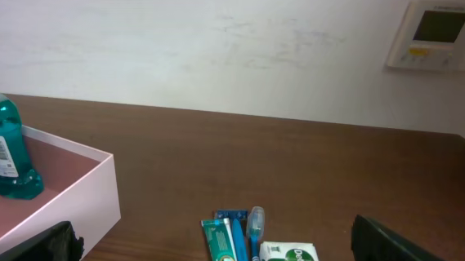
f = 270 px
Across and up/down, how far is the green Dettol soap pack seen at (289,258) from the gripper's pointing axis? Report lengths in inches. right by 3.2 in, down by 5.4 in
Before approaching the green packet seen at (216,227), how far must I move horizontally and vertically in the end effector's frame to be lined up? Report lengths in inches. right by 0.6 in, down by 5.9 in
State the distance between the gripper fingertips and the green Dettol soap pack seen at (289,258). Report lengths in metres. 0.194 m
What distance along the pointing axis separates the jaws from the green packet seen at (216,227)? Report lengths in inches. 6.4 in
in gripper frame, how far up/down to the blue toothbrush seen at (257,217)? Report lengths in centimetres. down by 13.9 cm
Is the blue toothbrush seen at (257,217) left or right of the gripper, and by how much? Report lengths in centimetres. right by 6.2 cm
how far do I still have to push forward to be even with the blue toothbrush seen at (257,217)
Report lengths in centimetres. 16.9 cm
